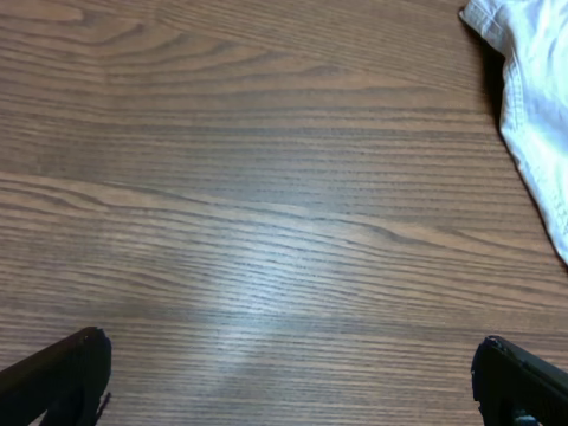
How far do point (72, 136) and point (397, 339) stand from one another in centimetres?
25.0

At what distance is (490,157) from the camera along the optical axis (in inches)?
12.37

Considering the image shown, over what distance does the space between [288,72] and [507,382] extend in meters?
0.258

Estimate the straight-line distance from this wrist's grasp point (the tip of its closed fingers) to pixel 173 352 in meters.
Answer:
0.156

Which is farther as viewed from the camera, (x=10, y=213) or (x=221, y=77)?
(x=221, y=77)

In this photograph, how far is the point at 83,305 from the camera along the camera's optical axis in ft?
0.732

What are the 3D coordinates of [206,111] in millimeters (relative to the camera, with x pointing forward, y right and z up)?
(269, -54, 70)

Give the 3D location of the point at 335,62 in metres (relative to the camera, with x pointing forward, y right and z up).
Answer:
(0.303, 0.041, 0.119)

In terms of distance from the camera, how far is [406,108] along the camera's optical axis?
307 millimetres

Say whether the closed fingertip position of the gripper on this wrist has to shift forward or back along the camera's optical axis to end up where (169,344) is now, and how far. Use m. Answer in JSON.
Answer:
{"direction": "forward", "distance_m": 0.133}

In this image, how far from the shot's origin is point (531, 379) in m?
0.072

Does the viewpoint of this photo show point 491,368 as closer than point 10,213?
Yes

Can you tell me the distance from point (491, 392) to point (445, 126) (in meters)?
0.266

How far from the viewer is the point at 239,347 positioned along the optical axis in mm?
236

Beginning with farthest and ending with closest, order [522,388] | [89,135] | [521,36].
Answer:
[521,36] > [89,135] > [522,388]

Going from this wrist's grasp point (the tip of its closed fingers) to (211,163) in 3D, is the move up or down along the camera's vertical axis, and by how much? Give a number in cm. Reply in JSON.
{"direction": "up", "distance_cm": 6.7}

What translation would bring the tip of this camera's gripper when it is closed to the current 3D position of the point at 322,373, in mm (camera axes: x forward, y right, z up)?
(147, 23, -68)

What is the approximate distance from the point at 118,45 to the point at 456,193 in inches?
10.64

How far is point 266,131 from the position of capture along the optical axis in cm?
27.5

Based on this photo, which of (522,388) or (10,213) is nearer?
(522,388)

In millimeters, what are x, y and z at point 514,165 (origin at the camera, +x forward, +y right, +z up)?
(319, 195, 41)

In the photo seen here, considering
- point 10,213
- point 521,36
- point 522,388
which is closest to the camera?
point 522,388

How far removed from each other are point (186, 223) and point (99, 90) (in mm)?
106

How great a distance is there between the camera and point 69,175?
0.239 meters

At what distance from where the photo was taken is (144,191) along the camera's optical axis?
0.246m

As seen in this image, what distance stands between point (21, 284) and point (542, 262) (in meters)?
0.365

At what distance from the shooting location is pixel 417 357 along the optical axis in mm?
258
